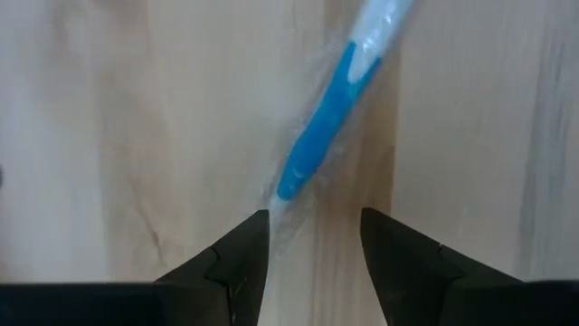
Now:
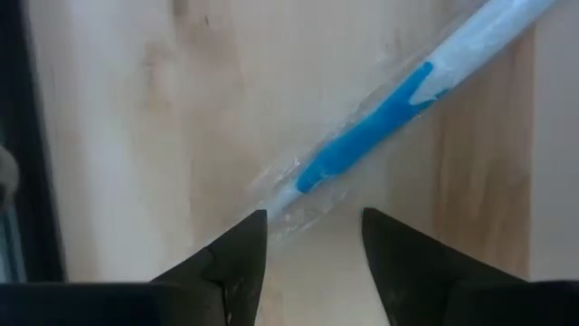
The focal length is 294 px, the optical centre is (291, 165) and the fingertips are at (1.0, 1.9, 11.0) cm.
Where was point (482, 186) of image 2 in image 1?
[359, 155]
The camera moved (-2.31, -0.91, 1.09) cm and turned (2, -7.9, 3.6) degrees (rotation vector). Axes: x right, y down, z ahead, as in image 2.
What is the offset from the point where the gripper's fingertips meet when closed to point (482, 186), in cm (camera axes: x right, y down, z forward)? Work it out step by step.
Match in image 1: (359, 155)
Lens distortion: small
Without the rotation = (359, 155) rotated by (-2, 7.9, -3.6) degrees = (403, 159)
Parallax in x = 403 − 482 = -79 px
Pixels from centre = 403 − 291 = 112 px
Depth = (focal length × move right − pixels from centre × move ahead) ÷ parallax = (294 × (-2.31) − 112 × 1.09) ÷ (-79) = (-679.14 − 122.08) ÷ (-79) = -801.22 ÷ (-79) = 10.1 cm
Right of the camera = (x − centre x) × depth ÷ focal length = (482 − 291) × 10.1 ÷ 294 = 6.6 cm
Down from the camera = (y − centre y) × depth ÷ focal length = (186 − 165) × 10.1 ÷ 294 = 0.7 cm
Offset = (right, down, depth) − fingertips = (6.6, 0.7, 10.1) − (1.0, 1.9, 11.0) = (5.6, -1.2, -0.9) cm
If I closed now, would that point be between the fingertips? no
